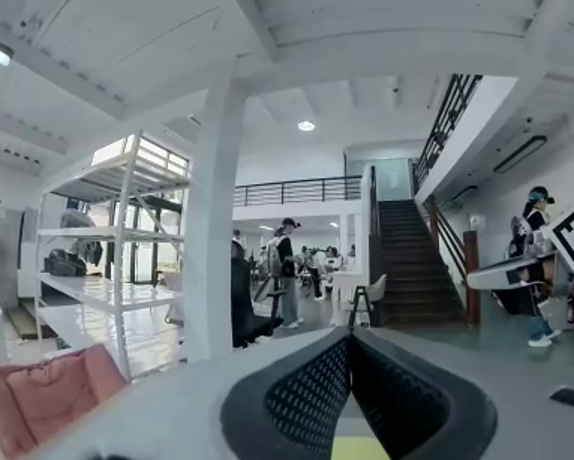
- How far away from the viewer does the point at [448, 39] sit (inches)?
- ~39.9 in
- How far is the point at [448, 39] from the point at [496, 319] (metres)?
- ~3.447 m
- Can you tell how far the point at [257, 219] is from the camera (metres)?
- ~7.996 m
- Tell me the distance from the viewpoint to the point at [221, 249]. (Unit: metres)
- ~1.579 m
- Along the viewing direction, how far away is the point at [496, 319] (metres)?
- ~2.177 m
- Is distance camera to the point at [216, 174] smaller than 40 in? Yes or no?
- no
